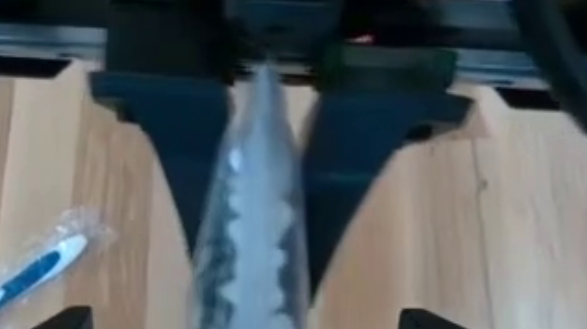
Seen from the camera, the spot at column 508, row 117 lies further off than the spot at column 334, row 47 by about 19.6 centimetres.
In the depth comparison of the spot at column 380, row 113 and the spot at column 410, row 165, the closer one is the spot at column 380, row 113.
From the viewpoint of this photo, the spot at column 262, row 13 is 11.8 centimetres away.
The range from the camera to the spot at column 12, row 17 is 12.9 centimetres.
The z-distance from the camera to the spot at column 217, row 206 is 12.1 centimetres.
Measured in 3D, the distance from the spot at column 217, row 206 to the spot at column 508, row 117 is 23.1 centimetres.
